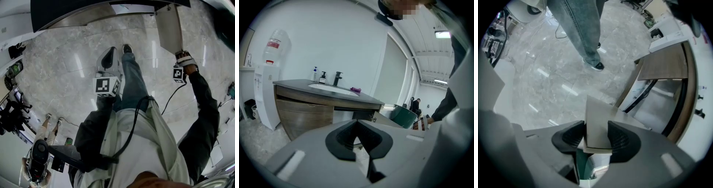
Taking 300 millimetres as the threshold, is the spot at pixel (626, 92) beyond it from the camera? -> Yep.
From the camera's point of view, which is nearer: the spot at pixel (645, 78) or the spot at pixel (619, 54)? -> The spot at pixel (645, 78).
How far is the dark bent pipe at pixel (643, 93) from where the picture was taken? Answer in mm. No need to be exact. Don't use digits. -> Four hundred thirty millimetres.
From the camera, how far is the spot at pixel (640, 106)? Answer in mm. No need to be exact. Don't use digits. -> Six hundred ninety-one millimetres.
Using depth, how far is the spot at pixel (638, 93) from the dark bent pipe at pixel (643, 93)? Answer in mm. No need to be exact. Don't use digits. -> One hundred thirty millimetres.
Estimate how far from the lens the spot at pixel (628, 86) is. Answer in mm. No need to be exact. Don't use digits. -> Six hundred seven millimetres.
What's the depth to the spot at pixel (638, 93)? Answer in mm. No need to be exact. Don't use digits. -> Five hundred fifty-five millimetres.
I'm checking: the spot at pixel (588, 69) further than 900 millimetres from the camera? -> Nope.
